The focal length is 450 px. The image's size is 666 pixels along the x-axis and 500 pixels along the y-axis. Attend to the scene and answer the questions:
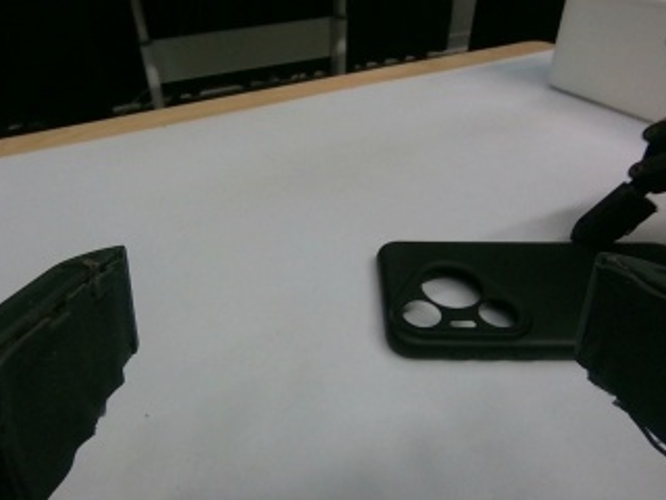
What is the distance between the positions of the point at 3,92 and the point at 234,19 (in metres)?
0.92

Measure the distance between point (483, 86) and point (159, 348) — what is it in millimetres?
435

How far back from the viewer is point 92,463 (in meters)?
0.16

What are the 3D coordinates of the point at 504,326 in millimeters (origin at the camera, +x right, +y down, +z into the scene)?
(79, 35, 212)

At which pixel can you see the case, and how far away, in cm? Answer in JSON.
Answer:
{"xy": [498, 303], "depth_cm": 22.0}

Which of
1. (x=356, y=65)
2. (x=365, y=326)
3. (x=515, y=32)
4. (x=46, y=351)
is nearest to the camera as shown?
(x=46, y=351)

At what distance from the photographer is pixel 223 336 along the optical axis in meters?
0.21

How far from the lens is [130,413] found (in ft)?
0.59

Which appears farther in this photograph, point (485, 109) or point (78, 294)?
point (485, 109)

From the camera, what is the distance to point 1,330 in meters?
0.06

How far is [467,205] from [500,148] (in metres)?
0.10

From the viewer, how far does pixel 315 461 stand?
0.548 ft

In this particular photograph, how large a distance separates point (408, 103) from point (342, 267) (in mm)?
261

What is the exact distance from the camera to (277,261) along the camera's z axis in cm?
25.8

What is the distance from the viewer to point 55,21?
1.39 metres

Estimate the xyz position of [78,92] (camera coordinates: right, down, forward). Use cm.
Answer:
(-89.3, -55.0, 153.8)

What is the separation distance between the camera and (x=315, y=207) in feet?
0.99

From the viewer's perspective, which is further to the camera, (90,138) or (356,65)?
(356,65)
